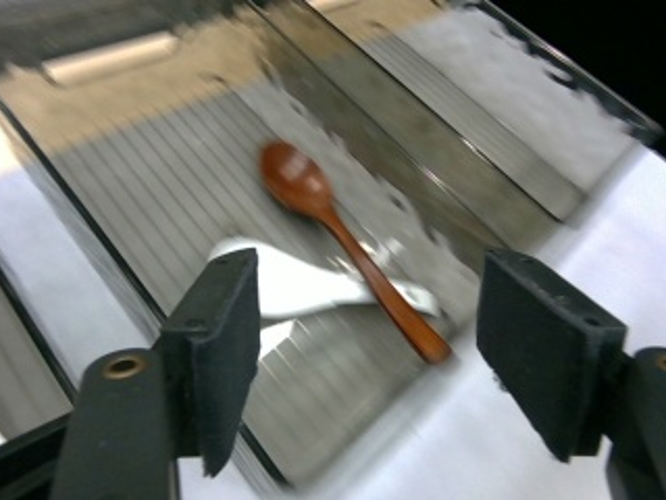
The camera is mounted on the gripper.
whether the spot at pixel (527,92) is farther from the viewer than the white spoon at (294,286)
Answer in JSON.
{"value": true}
how far is it the white spoon at (294,286) to the wooden spoon at (340,236)
[millimeters] Answer in JSON.
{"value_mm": 42}
Next, the distance between the spot at pixel (527,92) and the spot at pixel (142,71). [millimeters] Answer in JSON.
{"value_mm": 298}
